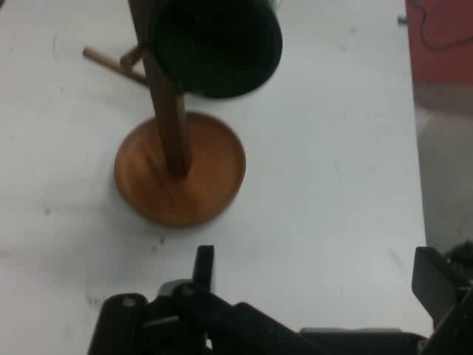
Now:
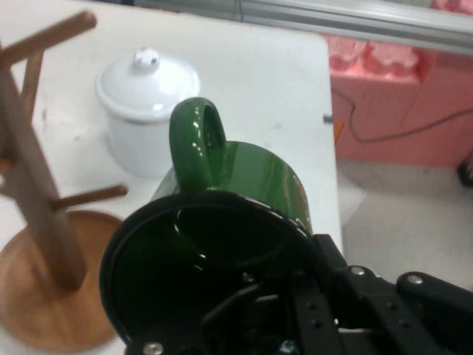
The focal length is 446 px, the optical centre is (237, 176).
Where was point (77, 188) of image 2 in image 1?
hidden
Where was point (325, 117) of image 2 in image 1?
[399, 19]
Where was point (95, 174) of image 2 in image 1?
hidden
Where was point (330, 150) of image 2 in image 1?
[406, 54]
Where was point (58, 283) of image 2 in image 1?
[170, 171]
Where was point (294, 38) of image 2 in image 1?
out of view
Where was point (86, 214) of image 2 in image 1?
[185, 116]
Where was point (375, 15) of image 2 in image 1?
out of view
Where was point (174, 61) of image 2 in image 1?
out of view
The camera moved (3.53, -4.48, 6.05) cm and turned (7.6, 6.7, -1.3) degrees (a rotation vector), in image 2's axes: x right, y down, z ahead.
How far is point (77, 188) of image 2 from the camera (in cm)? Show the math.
In image 1: hidden, so can't triangulate
Depth by eye ~ 52.5 cm
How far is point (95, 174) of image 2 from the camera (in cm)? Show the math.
In image 1: hidden, so can't triangulate
Depth by eye ~ 53.9 cm
